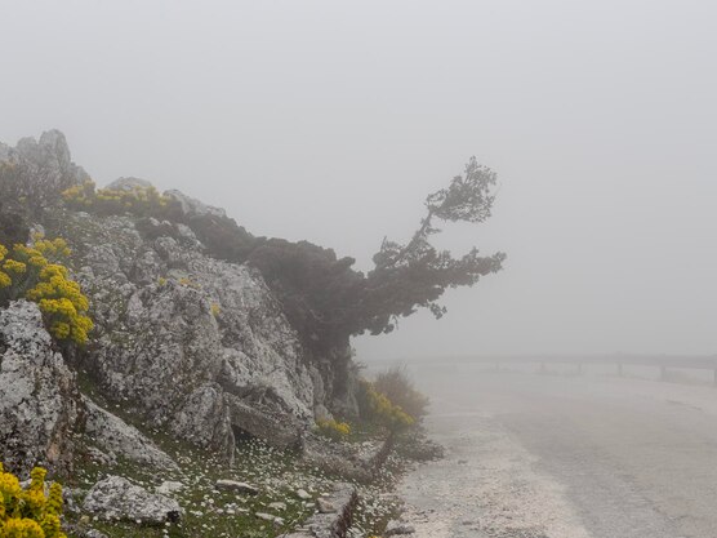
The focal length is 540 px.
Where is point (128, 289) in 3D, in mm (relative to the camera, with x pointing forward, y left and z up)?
(17216, 7357, -662)

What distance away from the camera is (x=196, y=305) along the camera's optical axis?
15801 mm

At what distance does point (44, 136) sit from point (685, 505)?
34.8 m

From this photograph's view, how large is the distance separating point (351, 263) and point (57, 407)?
61.5 feet

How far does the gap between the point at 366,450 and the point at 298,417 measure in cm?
261

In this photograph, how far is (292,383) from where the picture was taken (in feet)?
69.0

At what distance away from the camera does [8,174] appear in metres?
22.7

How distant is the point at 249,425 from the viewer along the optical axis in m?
15.6

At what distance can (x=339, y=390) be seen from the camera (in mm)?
25716

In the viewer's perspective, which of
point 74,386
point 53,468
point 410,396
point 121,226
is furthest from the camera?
point 410,396

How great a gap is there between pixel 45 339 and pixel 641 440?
19457mm

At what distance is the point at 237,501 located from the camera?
10.8m

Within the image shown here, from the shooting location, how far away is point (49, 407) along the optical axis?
9.80 m

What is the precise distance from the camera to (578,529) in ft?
37.0

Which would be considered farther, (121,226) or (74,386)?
(121,226)

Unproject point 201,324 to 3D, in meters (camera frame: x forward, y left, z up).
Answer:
(15.68, 4.56, -1.62)

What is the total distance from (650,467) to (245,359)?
13037 mm

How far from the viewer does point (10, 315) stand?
424 inches

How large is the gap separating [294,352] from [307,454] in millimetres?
7654

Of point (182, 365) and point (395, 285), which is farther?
point (395, 285)

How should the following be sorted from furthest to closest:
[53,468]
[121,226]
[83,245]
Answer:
[121,226] > [83,245] > [53,468]

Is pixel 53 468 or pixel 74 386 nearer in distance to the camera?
pixel 53 468

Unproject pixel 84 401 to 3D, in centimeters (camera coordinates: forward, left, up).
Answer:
(1156, 588, -285)
